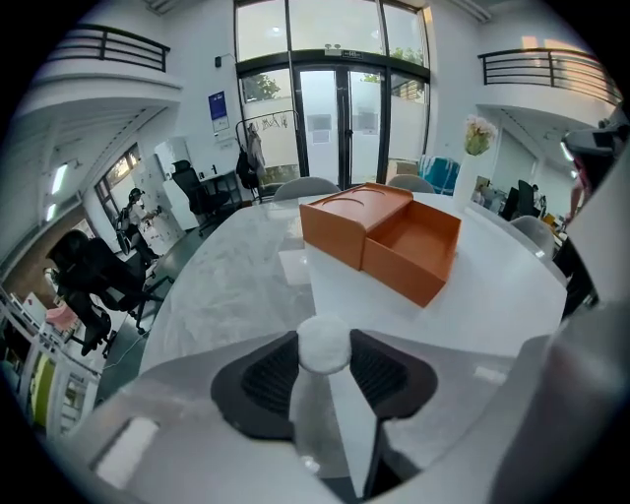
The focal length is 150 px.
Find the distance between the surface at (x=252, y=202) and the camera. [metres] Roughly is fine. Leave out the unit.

2.5

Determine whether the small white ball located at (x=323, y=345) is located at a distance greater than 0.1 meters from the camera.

no

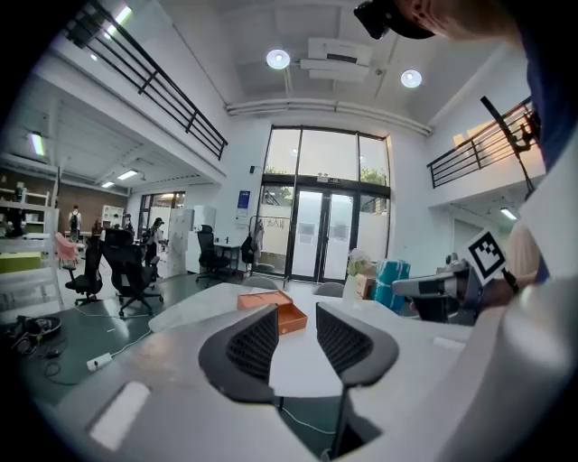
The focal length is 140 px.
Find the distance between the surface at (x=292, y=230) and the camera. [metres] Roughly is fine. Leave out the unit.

3.3

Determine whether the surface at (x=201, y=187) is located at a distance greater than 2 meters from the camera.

yes

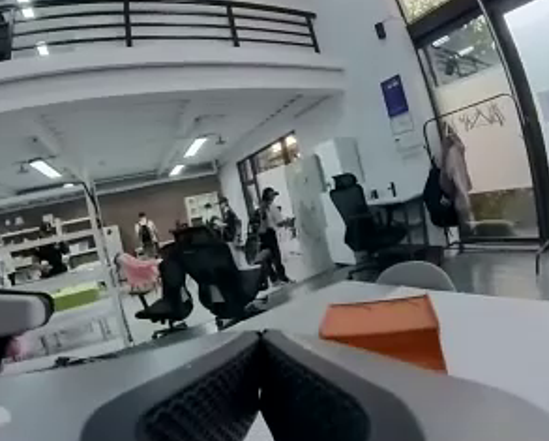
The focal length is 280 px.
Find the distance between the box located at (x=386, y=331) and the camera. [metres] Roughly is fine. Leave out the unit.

0.5

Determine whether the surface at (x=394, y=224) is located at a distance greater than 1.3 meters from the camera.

yes

